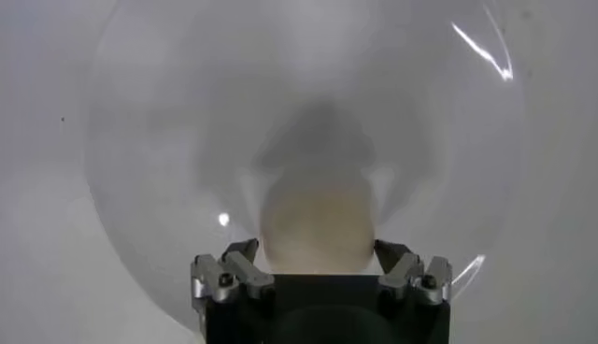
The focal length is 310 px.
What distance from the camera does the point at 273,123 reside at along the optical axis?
231 mm

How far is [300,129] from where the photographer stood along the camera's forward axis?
9.18 inches

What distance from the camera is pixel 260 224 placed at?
25.8 cm

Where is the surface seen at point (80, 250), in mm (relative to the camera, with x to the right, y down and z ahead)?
(-167, 58, 228)

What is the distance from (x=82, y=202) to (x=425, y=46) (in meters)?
0.28

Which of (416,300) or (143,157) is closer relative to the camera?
(416,300)

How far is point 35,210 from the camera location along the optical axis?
22.3cm

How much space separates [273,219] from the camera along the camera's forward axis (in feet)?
0.84

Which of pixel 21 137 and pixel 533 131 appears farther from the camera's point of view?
pixel 533 131

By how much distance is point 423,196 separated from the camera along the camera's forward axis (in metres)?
0.25

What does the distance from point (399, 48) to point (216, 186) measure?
0.18 meters

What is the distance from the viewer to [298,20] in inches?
8.95

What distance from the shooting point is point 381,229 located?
258 mm

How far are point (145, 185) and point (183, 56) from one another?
0.10 meters

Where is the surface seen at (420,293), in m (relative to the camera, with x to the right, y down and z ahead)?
(0.058, 0.059, 0.149)

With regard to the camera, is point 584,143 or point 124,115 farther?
point 584,143

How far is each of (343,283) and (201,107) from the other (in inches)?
6.21

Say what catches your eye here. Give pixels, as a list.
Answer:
- bun [318, 220]
